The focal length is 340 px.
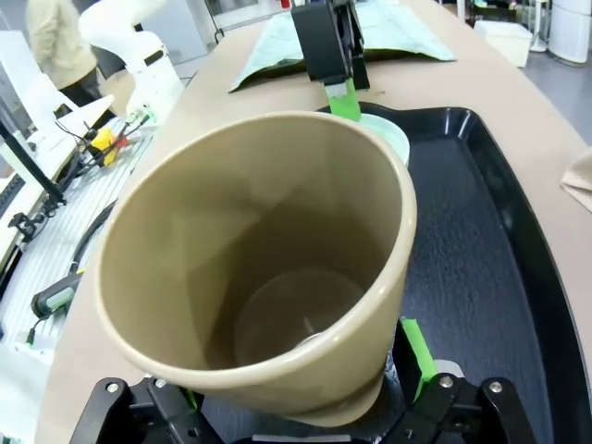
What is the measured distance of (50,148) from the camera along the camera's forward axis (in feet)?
2.97

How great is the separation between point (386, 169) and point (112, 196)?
2.473 ft

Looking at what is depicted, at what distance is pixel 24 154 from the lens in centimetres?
48.8

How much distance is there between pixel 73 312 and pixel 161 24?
159.11 inches

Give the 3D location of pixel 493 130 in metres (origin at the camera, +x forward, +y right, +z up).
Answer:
(0.320, 0.216, 0.111)

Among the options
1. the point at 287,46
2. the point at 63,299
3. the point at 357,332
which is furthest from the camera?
the point at 287,46

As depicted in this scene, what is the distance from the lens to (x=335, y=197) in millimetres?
123

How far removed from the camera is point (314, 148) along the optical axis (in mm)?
112

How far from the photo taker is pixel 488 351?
184mm

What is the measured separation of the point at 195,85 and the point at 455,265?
1.915 ft

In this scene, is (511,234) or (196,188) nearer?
(196,188)

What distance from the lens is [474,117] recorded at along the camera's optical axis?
30.0 centimetres

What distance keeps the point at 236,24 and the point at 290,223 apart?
14.421 feet

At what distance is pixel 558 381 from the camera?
15.0cm

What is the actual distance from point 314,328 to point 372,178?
8.4cm

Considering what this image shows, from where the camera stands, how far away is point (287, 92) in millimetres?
472

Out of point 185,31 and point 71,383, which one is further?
point 185,31

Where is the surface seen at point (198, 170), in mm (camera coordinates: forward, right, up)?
(113, -36, 21)

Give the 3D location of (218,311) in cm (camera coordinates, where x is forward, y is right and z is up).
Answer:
(13.9, -3.5, -3.5)

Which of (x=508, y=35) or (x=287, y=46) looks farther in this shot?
(x=508, y=35)

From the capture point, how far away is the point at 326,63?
0.21 m

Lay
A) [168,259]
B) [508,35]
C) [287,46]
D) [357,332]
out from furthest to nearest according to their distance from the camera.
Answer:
[508,35], [287,46], [168,259], [357,332]

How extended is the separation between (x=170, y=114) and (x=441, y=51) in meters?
0.48
